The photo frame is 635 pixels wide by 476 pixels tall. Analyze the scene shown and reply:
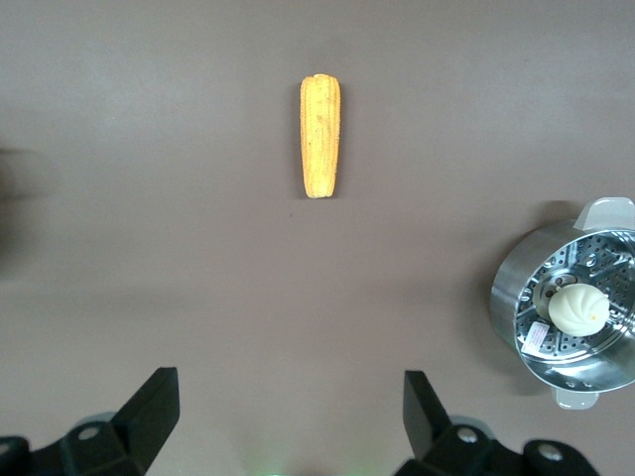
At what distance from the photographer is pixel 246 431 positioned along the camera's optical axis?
64.4 centimetres

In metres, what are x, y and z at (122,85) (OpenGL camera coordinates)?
(-0.264, 0.206, -0.509)

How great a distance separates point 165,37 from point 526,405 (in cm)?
78.1

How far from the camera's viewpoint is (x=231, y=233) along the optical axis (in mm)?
560

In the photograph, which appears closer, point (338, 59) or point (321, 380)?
point (338, 59)

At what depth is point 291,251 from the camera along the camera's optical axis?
0.568 m

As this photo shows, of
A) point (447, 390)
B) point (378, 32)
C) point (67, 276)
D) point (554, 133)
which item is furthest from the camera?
point (447, 390)

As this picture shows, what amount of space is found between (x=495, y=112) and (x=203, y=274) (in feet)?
1.558

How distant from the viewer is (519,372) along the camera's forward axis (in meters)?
0.620

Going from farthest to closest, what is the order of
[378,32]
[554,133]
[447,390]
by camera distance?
1. [447,390]
2. [554,133]
3. [378,32]

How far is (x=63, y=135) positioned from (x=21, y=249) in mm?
185

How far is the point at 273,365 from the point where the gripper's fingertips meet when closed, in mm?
476

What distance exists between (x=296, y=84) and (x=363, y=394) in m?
0.486

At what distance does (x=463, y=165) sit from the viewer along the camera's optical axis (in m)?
0.539

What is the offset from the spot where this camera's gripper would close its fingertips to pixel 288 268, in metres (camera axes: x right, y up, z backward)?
(-0.037, 0.017, -0.410)

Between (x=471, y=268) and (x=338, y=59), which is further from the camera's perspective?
(x=471, y=268)

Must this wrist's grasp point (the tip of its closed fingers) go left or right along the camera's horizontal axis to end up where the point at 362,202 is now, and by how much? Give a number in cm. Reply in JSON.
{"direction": "right", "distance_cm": 7.2}

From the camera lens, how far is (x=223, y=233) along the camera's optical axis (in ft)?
1.837

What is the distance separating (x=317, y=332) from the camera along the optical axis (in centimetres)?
60.0

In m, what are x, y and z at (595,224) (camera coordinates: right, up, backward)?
(0.359, 0.020, -0.495)

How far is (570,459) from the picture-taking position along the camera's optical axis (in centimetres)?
9.2

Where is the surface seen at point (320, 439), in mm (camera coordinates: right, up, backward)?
(1, -341, -649)

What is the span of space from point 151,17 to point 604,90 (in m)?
0.611

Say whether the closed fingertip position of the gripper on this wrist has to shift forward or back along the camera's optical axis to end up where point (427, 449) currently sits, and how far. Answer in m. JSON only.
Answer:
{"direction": "back", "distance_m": 0.051}

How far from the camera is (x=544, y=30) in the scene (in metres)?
0.498

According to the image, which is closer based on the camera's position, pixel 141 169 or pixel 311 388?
pixel 141 169

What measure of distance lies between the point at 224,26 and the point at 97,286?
41.6 cm
